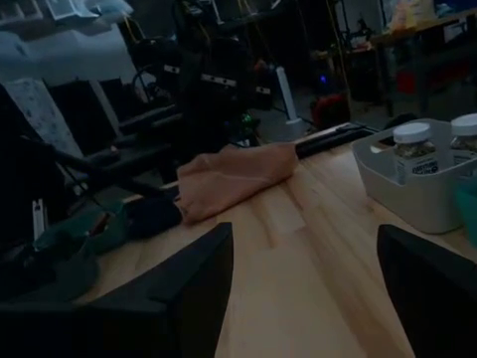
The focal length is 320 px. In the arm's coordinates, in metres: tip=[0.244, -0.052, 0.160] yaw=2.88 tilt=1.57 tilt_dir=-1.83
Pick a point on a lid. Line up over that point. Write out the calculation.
Lid: at (413, 132)
Spot straight below the gripper: below the image
Gap right in the image ≈ 0.137 m
Gap up in the image ≈ 0.293 m
Image right, in the arm's axes = (cos(yaw), sin(yaw)) = (cos(2.88), sin(2.88)) = (-0.966, 0.259)
Image up, in the arm's axes = (-sin(yaw), cos(yaw)) = (-0.259, -0.966)
Move = gap right × image right + gap up × image up = 0.137 × (-0.966, 0.259) + 0.293 × (-0.259, -0.966) = (-0.208, -0.248) m
New position = tip + move = (0.244, -0.052) + (-0.208, -0.248) = (0.036, -0.300) m
Distance to move = √((-0.208)² + (-0.248)²) = 0.324 m
Lined up before moving (within 0.02 m)? 0.324 ≥ 0.02, so no
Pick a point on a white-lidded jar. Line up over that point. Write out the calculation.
White-lidded jar: at (415, 152)
Spot straight below the gripper: below the image
Gap right in the image ≈ 0.134 m
Gap up in the image ≈ 0.291 m
Image right, in the arm's axes = (cos(yaw), sin(yaw)) = (cos(2.88), sin(2.88)) = (-0.966, 0.259)
Image up, in the arm's axes = (-sin(yaw), cos(yaw)) = (-0.259, -0.966)
Move = gap right × image right + gap up × image up = 0.134 × (-0.966, 0.259) + 0.291 × (-0.259, -0.966) = (-0.205, -0.246) m
New position = tip + move = (0.244, -0.052) + (-0.205, -0.246) = (0.039, -0.298) m
Distance to move = √((-0.205)² + (-0.246)²) = 0.320 m
Lined up before moving (within 0.02 m)? 0.320 ≥ 0.02, so no
